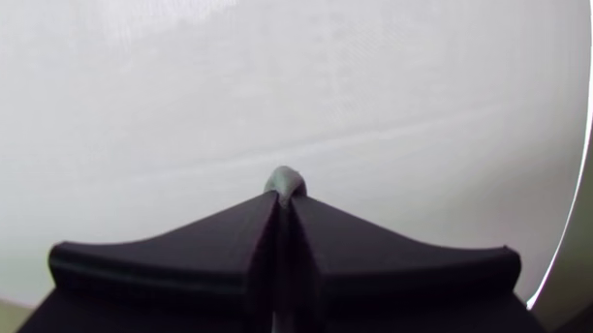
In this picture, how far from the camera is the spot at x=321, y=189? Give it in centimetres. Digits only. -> 40.0
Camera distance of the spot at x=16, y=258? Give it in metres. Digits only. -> 0.431
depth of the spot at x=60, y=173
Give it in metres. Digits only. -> 0.366
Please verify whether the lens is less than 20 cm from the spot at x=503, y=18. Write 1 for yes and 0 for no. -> 0
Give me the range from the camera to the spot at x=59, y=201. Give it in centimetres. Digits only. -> 38.4
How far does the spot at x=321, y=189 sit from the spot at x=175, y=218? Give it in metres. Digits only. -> 0.186
